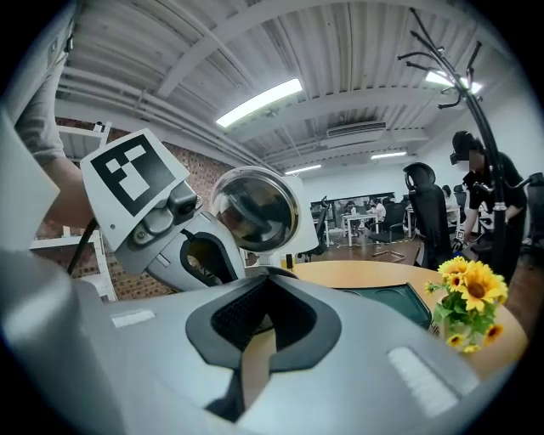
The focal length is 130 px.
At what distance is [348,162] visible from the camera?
3785mm

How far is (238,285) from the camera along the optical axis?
0.277ft

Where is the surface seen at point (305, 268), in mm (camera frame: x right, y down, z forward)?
(169, 271, 599)

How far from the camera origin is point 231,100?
5.543 ft

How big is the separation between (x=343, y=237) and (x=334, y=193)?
148.8cm

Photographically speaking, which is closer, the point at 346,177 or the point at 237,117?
the point at 237,117

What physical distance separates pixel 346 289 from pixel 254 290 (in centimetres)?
33.1

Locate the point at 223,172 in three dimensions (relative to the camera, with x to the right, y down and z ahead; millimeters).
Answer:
(-1106, -946, 2829)

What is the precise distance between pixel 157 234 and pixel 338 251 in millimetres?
3262

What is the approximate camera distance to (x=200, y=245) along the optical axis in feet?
0.430

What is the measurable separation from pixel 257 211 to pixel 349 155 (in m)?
4.855

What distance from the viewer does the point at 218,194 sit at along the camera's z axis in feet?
0.540

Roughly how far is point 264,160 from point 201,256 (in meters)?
3.969

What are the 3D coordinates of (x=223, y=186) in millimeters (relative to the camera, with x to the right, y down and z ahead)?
(-63, -35, 159)

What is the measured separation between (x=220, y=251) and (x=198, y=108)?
2699 mm

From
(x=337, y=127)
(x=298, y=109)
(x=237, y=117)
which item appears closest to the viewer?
(x=237, y=117)

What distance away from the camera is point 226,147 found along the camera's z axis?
96.60 inches

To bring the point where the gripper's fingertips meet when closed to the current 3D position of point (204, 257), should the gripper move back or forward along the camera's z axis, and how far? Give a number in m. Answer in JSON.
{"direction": "forward", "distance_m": 0.033}

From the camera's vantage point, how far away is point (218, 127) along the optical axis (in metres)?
2.178

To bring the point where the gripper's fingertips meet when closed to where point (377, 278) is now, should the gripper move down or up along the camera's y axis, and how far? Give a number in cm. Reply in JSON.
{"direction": "down", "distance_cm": 18.2}

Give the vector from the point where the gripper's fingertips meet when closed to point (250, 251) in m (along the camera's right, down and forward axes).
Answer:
(-0.025, 0.004, 0.084)

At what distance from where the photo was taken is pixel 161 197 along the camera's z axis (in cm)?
8.5

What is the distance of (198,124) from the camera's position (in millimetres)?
1700

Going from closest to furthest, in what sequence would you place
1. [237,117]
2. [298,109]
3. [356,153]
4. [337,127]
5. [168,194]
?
[168,194] < [237,117] < [298,109] < [337,127] < [356,153]

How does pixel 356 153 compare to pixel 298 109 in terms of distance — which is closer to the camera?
pixel 298 109

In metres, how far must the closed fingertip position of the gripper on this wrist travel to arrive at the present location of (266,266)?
0.082

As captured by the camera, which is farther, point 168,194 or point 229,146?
point 229,146
